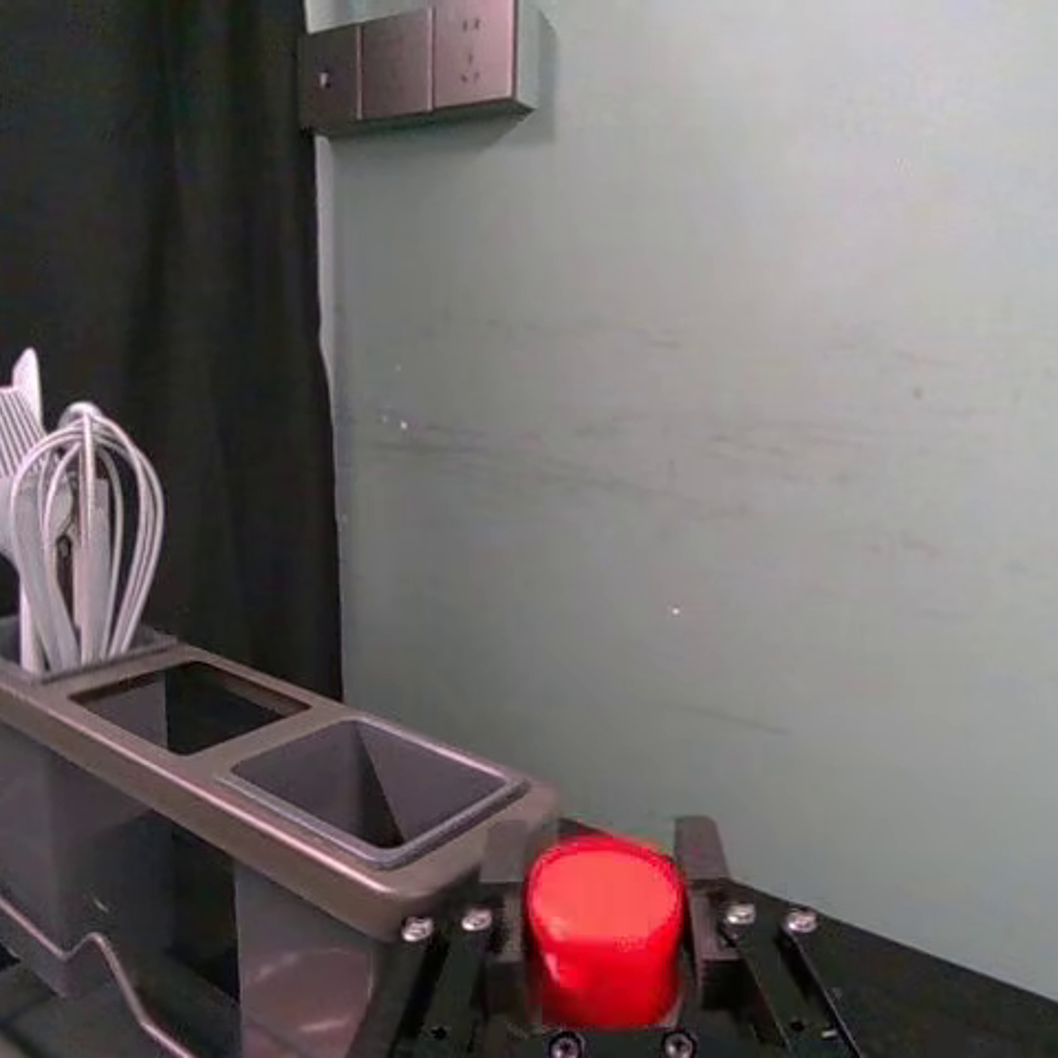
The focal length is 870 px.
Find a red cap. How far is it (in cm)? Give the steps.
Location: (602, 893)
Edge pixels: (532, 931), (679, 931)
Size in the image = 679 − 532 = 147 px
True size ≈ 2.3 cm
Distance = focal length × true size / size in the image = 870 × 2.3 / 147 = 13.6 cm
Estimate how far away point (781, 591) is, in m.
0.709
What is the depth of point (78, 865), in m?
0.286
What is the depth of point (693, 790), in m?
0.783
